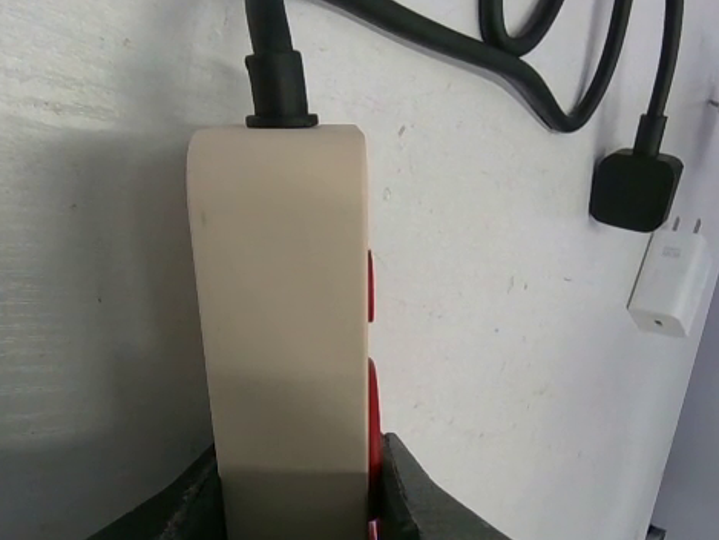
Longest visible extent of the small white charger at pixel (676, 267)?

0.068 meters.

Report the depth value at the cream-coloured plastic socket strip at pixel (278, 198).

0.089 meters.

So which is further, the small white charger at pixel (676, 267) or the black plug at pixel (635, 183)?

The small white charger.

